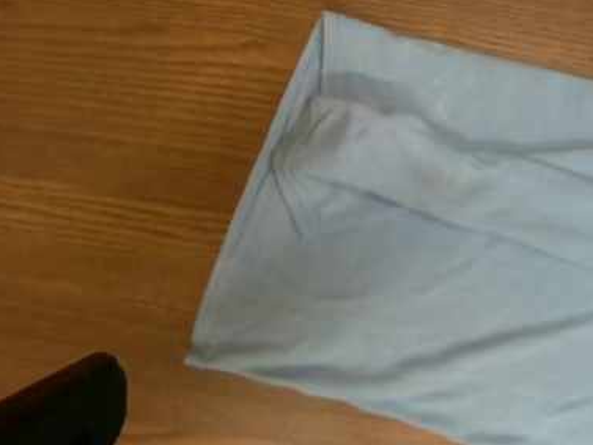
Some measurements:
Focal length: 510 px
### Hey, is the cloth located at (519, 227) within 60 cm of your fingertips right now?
yes

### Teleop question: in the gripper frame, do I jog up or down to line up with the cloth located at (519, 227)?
down

